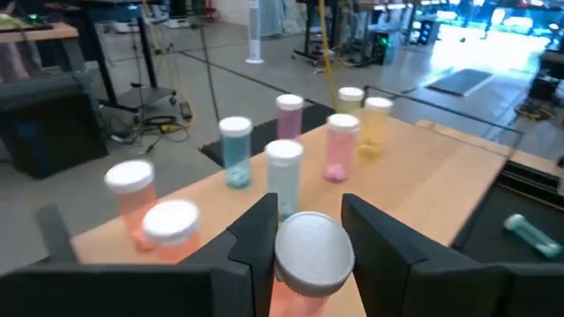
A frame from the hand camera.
To bring the pink medicine bottle located at [344, 123] into the middle of the view after focusing on the white cap located at [128, 177], should I tell the operator to pan right or left?
1: right
2: left
1
After turning this image a quarter turn clockwise, is the pink medicine bottle located at [344, 123] above or below the white cap located at [128, 177]?
1: above
2: below
2
